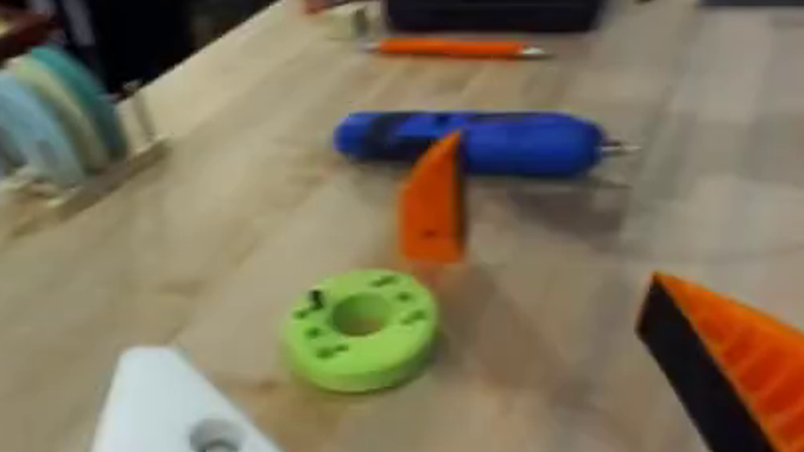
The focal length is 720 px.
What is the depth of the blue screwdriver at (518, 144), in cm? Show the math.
Real span ~ 22.8 cm
Endpoints: (335, 140), (634, 147)
Apparent span = sqrt((634 - 335)**2 + (147 - 140)**2) = 299 px
Depth = focal length * real span / apparent span = 720 * 22.8 / 299 = 54.9 cm
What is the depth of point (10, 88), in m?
0.57
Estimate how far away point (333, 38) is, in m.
0.85
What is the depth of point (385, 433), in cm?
37.2
